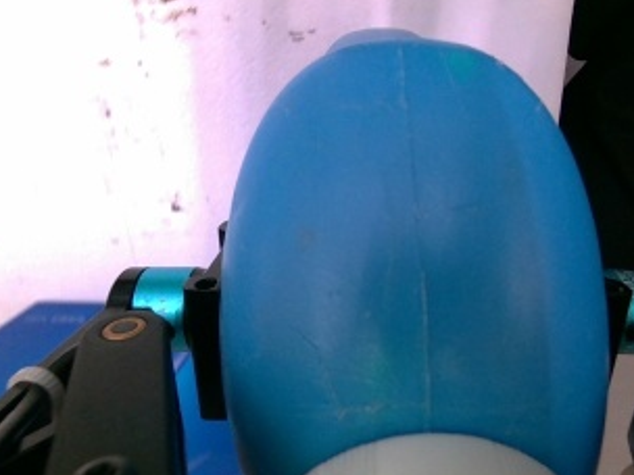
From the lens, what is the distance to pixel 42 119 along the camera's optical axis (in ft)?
1.043

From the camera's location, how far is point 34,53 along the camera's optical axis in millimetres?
301

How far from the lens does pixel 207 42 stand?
0.935 feet

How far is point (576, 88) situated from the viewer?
37.3cm

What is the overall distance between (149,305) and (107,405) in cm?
3.1

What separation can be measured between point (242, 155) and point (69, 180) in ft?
0.422

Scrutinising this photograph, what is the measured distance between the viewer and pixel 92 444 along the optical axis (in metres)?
0.055

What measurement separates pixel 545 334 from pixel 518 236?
15 millimetres

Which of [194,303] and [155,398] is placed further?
[194,303]

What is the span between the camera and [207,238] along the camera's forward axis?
1.102 ft

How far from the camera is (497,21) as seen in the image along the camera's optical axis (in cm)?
26.0

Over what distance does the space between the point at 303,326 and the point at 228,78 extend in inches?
10.11

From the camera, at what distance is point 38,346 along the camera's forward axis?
1.032 ft

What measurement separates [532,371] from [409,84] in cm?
5.1

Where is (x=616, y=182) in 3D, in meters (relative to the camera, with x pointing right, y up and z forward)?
(0.263, 0.049, 0.378)

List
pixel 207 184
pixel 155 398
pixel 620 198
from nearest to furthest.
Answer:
1. pixel 155 398
2. pixel 207 184
3. pixel 620 198

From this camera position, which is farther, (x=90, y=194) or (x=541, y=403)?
(x=90, y=194)

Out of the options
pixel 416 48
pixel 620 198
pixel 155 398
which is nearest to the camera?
pixel 155 398

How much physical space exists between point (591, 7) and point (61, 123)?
404 millimetres

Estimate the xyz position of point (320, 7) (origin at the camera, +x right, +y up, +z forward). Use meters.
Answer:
(0.002, 0.138, 0.269)

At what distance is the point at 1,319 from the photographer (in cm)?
38.9

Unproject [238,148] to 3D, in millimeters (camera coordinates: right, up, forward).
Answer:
(-52, 60, 308)

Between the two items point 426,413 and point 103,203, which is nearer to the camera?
point 426,413
